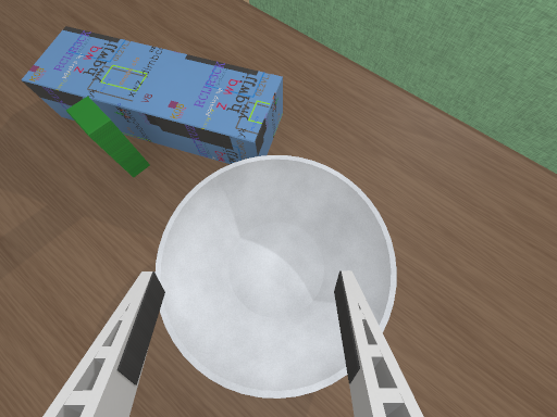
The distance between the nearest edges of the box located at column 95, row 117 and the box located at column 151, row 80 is 0.3 inches.
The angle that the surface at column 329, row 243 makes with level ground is 34°.
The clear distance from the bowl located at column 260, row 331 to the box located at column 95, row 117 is 2.8 inches.
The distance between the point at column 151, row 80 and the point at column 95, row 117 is 2.3 inches.
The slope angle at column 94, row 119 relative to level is 0°.
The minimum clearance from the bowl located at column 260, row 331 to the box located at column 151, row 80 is 0.3 inches.
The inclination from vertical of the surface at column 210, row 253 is 54°.
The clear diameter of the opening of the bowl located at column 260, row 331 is 5.8 inches.
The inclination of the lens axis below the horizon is 69°.
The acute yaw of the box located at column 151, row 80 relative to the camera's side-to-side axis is 18°.
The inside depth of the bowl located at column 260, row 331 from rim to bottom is 1.4 inches.
